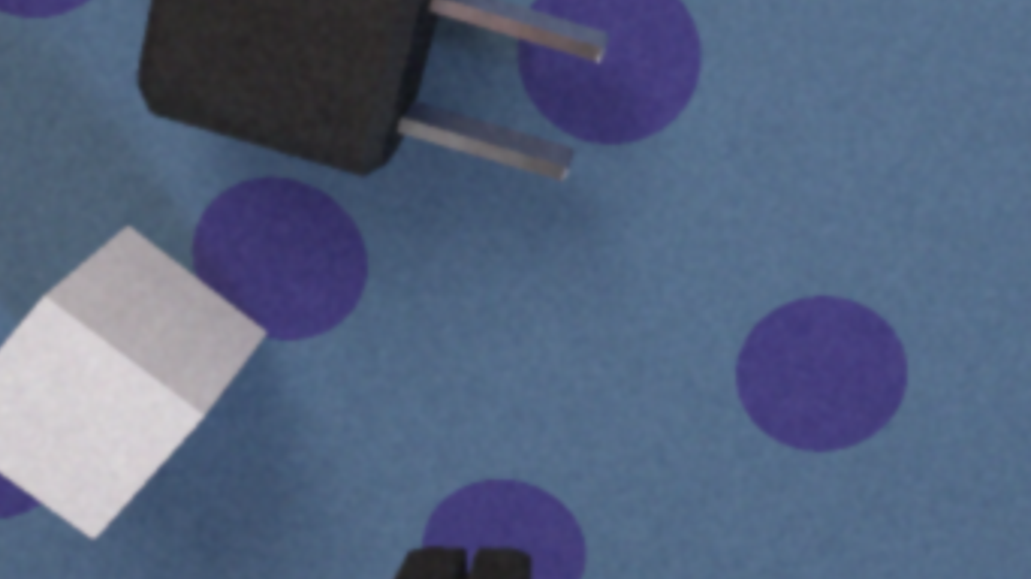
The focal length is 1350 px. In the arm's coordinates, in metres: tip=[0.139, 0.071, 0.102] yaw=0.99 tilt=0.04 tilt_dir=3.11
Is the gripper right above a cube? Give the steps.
Cube: at (104, 381)
Where the gripper would land: (538, 342)
Offset right in the image: about -0.040 m
Offset up in the image: about 0.003 m
Image right, in the arm's axes = (cos(yaw), sin(yaw)) = (cos(0.99), sin(0.99)) = (0.549, 0.836)
Image up, in the arm's axes = (-sin(yaw), cos(yaw)) = (-0.836, 0.549)
Move = offset right * image right + offset up * image up = -0.040 * (0.549, 0.836) + 0.003 * (-0.836, 0.549) = (-0.024, -0.032) m
Target = tip + move = (0.139, 0.071) + (-0.024, -0.032) = (0.115, 0.039) m
Distance to move = sqrt((-0.024)^2 + (-0.032)^2) = 0.040 m
Lined up (within 0.02 m)? 0.040 >= 0.02, so no
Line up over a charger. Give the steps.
Charger: at (321, 25)
Where the gripper would land: (538, 342)
Offset right in the image: about -0.018 m
Offset up in the image: about 0.040 m
Image right, in the arm's axes = (cos(yaw), sin(yaw)) = (cos(0.99), sin(0.99)) = (0.549, 0.836)
Image up, in the arm's axes = (-sin(yaw), cos(yaw)) = (-0.836, 0.549)
Move = offset right * image right + offset up * image up = -0.018 * (0.549, 0.836) + 0.040 * (-0.836, 0.549) = (-0.043, 0.007) m
Target = tip + move = (0.139, 0.071) + (-0.043, 0.007) = (0.096, 0.078) m
Distance to move = sqrt((-0.043)^2 + 0.007^2) = 0.044 m
Lined up to begin with (within 0.02 m)? 0.044 >= 0.02, so no
